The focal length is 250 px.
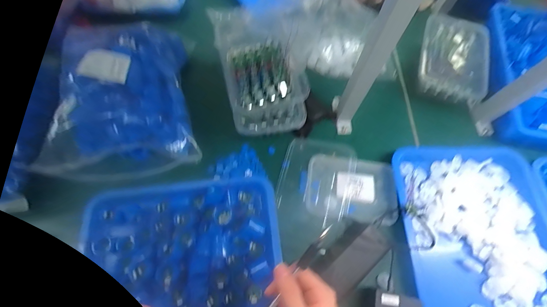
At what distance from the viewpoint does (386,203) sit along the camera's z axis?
470 millimetres

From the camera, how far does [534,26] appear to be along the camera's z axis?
55.8cm

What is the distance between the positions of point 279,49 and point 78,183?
1.457 ft

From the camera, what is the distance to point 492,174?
484mm

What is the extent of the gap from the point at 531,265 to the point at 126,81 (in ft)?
2.575

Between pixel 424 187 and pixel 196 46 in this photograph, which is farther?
pixel 196 46

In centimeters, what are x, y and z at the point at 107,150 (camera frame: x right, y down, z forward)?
(-29.4, -0.5, 44.0)

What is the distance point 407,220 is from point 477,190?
6.54 inches

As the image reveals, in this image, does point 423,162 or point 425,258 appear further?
point 423,162

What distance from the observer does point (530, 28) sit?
1.832ft

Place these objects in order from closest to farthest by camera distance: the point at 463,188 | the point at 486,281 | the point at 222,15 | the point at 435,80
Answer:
the point at 486,281, the point at 463,188, the point at 435,80, the point at 222,15

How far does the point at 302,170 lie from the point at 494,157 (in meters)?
0.385

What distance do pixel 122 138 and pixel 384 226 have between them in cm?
51.3

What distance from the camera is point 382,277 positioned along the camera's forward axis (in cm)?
41.7

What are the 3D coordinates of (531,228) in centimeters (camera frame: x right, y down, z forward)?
(46.7, 13.5, 44.8)

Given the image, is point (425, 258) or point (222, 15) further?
point (222, 15)

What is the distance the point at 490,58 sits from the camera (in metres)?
0.537

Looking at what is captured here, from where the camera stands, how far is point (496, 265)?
420 mm

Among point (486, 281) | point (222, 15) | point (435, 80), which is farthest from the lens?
point (222, 15)

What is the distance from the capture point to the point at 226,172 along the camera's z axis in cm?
48.5

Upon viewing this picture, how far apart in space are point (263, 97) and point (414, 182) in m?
0.334

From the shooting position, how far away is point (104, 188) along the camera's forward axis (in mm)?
449

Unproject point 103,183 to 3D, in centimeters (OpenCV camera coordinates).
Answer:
(-30.9, 5.5, 44.8)
